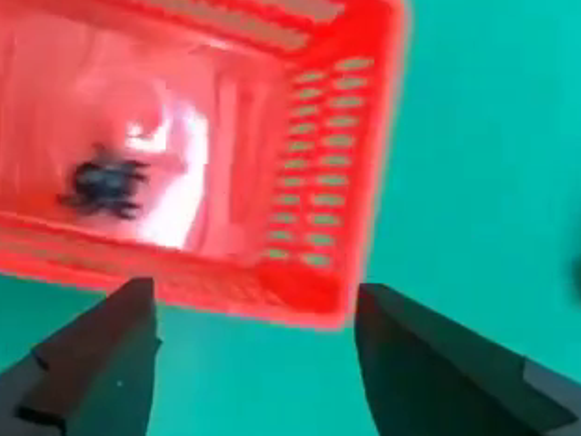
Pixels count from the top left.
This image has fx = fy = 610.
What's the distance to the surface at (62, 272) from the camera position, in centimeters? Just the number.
16.3
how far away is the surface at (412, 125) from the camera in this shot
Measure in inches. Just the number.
10.8
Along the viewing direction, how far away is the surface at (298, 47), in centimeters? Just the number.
23.5
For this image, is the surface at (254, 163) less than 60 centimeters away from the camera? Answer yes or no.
yes
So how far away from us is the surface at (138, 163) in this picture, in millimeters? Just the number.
221
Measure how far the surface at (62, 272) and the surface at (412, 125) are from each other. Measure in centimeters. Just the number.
17.1
